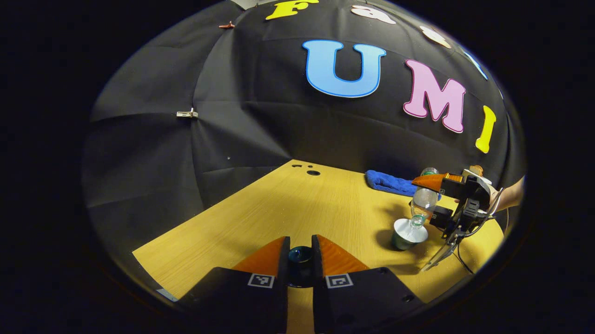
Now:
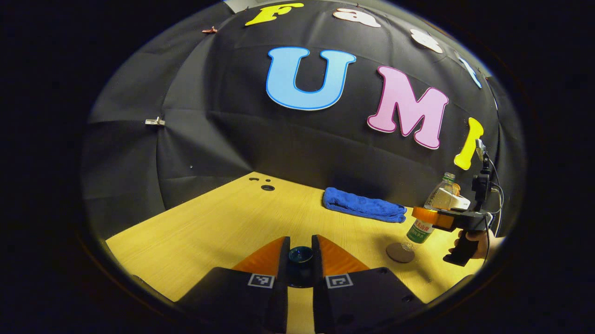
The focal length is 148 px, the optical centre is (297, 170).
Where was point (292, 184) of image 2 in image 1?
[333, 169]
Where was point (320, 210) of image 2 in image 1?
[368, 191]
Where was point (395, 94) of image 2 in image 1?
[423, 84]
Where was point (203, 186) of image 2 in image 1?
[241, 177]
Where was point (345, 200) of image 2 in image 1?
[387, 180]
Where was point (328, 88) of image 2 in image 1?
[366, 78]
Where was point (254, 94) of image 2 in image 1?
[293, 84]
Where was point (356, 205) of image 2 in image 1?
[398, 185]
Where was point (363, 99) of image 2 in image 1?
[396, 88]
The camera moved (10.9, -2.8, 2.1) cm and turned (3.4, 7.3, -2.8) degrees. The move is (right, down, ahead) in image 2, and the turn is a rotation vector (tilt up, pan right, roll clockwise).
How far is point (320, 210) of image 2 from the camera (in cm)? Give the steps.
Match in image 1: (368, 191)
Lens distortion: too large to triangulate
Depth ≈ 48.4 cm
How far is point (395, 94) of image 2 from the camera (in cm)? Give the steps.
Match in image 1: (423, 84)
Lens distortion: too large to triangulate
Depth ≈ 38.6 cm
